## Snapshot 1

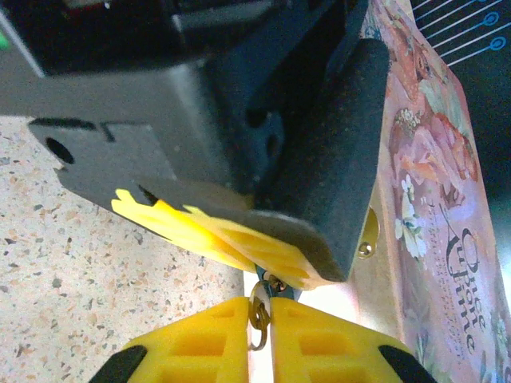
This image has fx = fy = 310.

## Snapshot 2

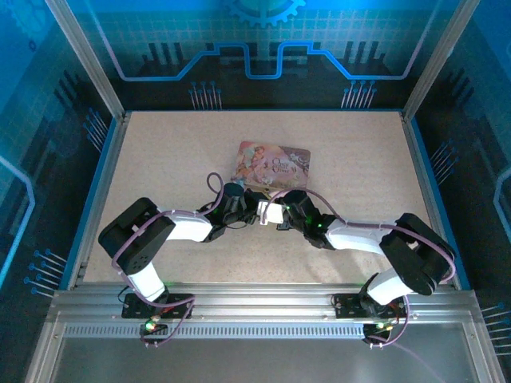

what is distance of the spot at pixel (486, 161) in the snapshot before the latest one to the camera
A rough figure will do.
around 18 inches

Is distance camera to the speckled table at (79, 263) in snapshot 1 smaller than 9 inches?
yes

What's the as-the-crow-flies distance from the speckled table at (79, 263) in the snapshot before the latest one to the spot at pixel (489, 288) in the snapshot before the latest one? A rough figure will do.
around 9 inches

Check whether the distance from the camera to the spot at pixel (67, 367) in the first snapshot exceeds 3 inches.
yes

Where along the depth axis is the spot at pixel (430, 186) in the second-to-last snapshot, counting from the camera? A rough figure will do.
around 6 inches

